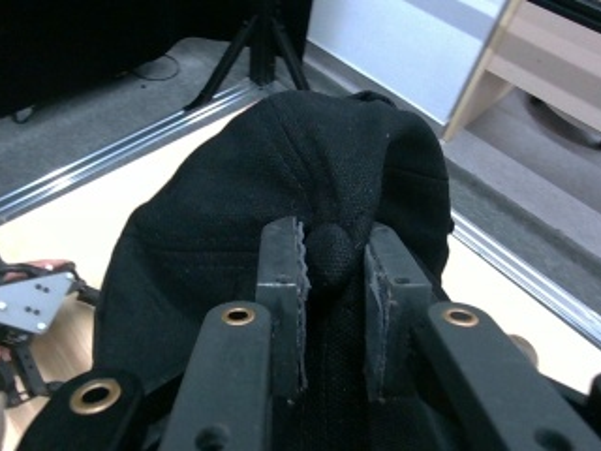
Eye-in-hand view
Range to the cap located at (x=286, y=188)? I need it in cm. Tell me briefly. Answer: Approximately 12cm.
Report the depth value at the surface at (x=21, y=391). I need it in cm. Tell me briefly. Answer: Somewhere near 37cm.
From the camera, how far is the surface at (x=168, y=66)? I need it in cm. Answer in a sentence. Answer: The camera is 181cm from the surface at (x=168, y=66).
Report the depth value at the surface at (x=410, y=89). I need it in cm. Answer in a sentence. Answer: Its depth is about 163cm.
